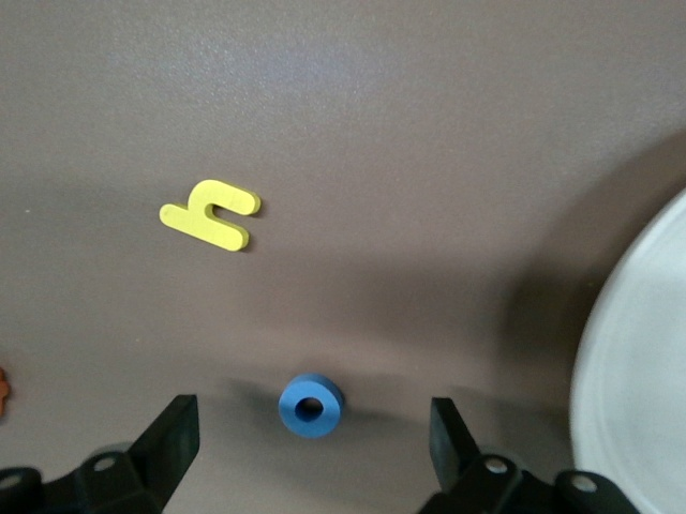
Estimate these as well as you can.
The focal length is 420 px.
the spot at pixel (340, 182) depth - 15.8 cm
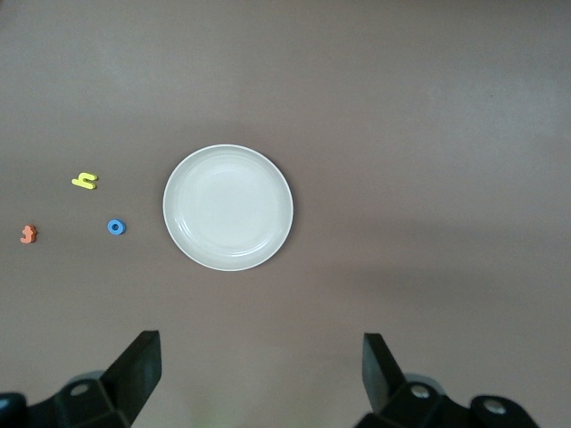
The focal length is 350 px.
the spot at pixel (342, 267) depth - 57.6 cm
